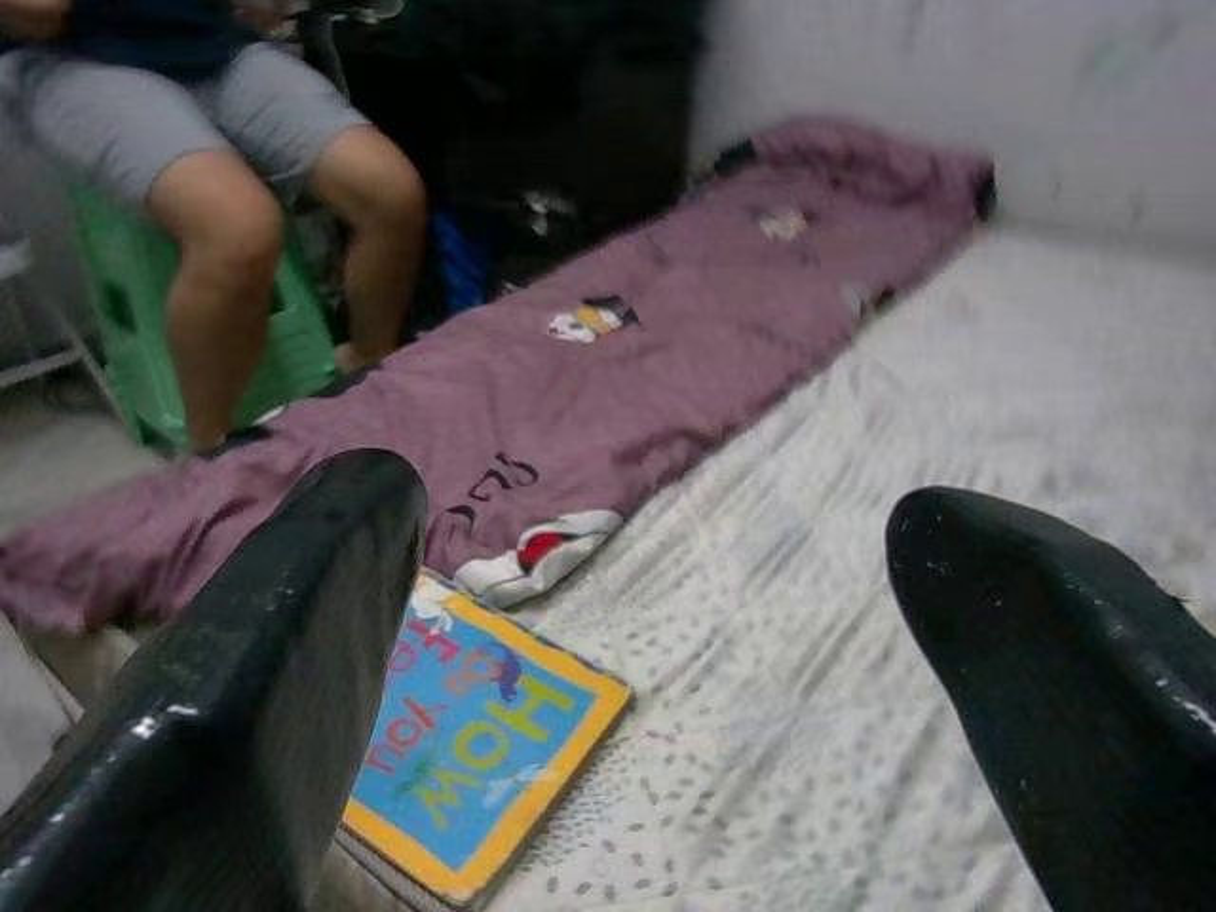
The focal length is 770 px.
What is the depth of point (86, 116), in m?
0.98
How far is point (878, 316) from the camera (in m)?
1.01
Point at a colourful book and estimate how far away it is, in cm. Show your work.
Position in the image: (487, 732)
Edges: (394, 869), (527, 633)
Apparent size = √((527 − 394)² + (869 − 633)²) = 271 px
True size ≈ 17.0 cm
Distance from the camera = focal length × true size ÷ apparent size = 770 × 17.0 ÷ 271 = 48.3 cm
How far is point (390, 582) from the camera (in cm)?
9.0
